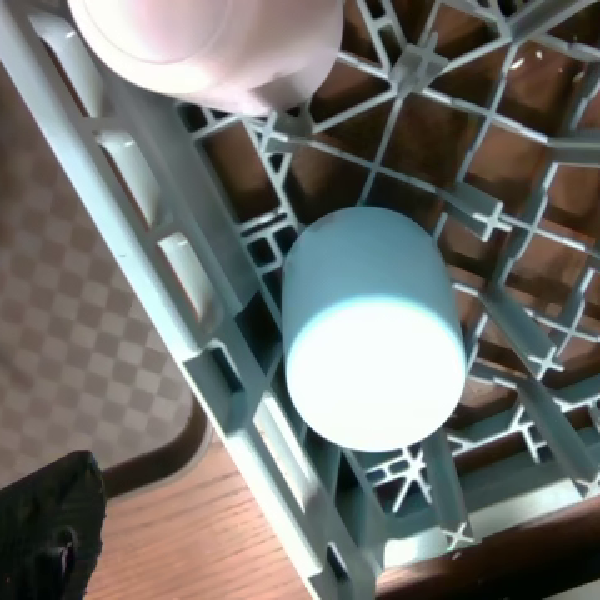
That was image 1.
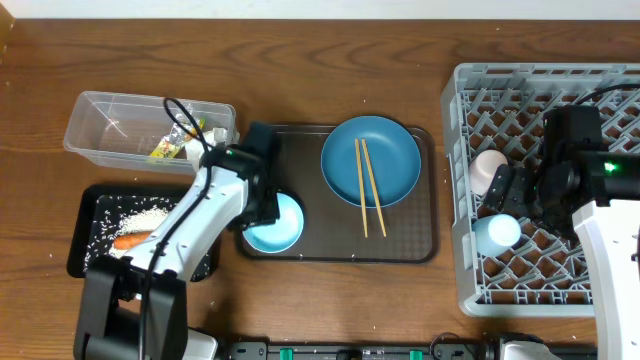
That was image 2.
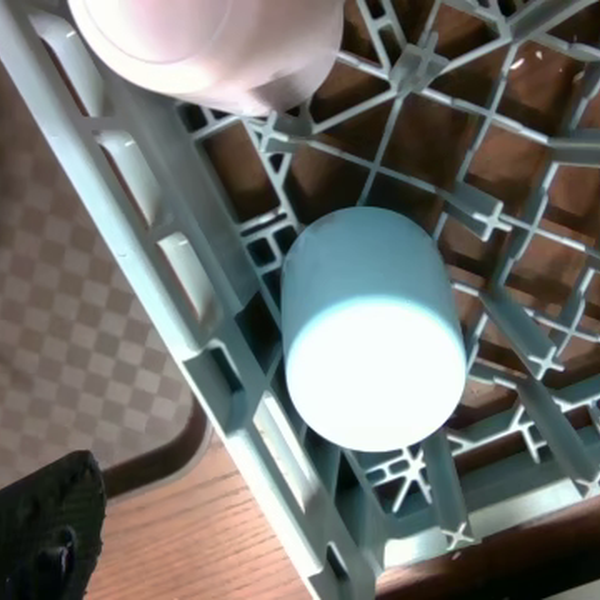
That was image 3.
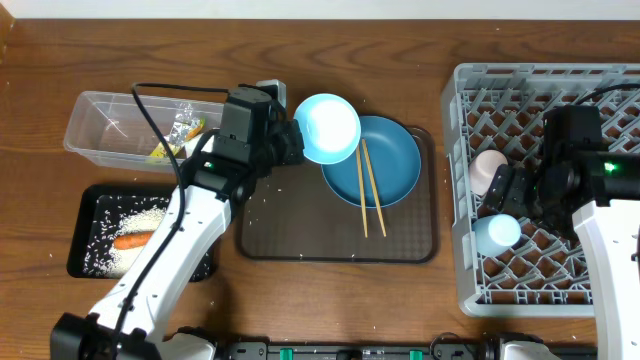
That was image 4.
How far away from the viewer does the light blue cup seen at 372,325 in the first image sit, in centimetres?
16.5 cm

